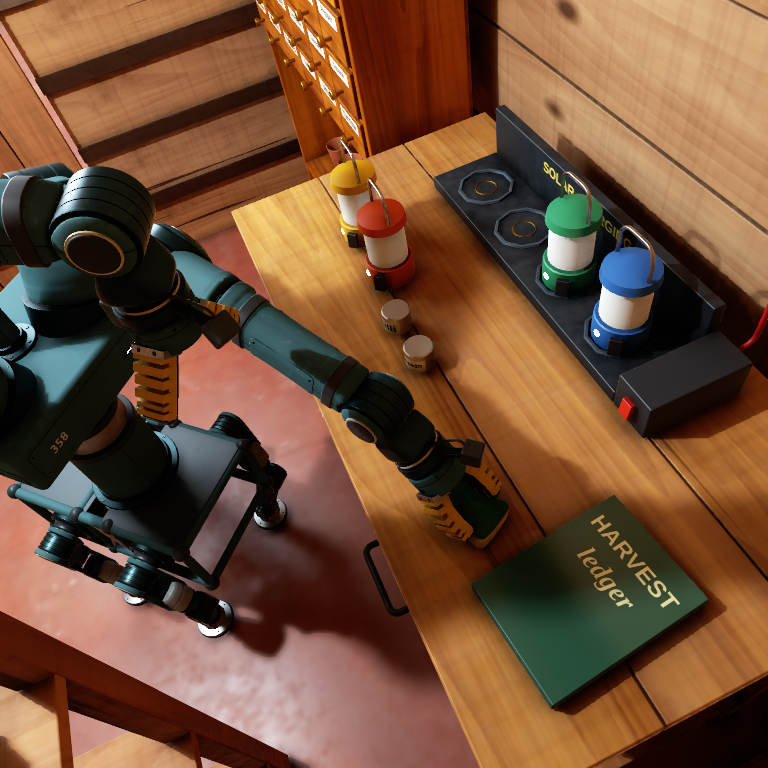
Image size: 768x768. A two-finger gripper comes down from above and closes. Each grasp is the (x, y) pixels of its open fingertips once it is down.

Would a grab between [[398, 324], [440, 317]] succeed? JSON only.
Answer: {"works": false, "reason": "finger_hits_object"}

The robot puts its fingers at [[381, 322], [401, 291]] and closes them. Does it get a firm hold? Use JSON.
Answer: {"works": false, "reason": "finger_hits_object"}

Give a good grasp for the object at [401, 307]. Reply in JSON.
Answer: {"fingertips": [[378, 326], [417, 318]]}

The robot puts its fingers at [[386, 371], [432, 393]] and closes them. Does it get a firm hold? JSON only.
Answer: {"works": false, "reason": "misses"}

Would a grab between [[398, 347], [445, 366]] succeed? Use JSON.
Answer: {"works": true}

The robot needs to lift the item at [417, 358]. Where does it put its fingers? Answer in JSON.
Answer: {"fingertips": [[399, 362], [441, 355]]}

